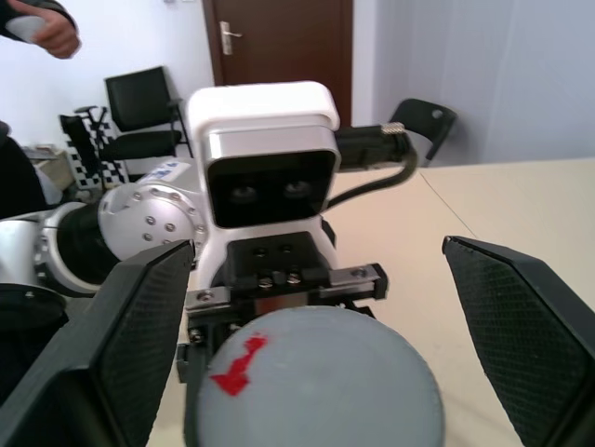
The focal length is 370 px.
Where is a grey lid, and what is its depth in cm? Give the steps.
Location: (337, 381)
Endpoints: (204, 377), (432, 377)
Size in the image = 432 - 204 = 228 px
True size ≈ 5.1 cm
Depth = focal length * true size / size in the image = 370 * 5.1 / 228 = 8.3 cm
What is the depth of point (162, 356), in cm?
7.4
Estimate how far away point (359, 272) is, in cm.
14.1
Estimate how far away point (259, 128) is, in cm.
11.5
